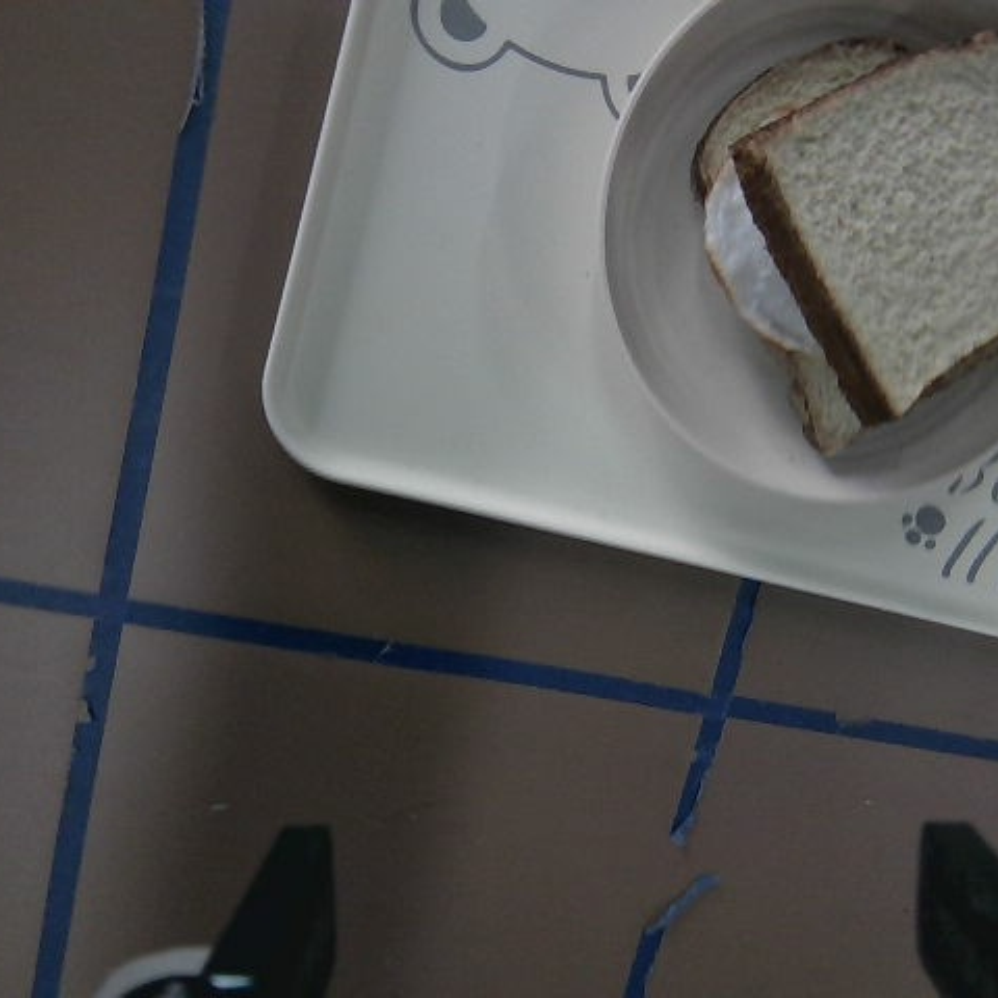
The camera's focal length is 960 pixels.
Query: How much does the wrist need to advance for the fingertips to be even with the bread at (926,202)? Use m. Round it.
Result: 0.17 metres.
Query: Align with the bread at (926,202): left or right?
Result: The bread at (926,202)? right.
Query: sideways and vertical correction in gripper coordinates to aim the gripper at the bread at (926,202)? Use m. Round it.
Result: Move 0.11 metres right and 0.14 metres up.
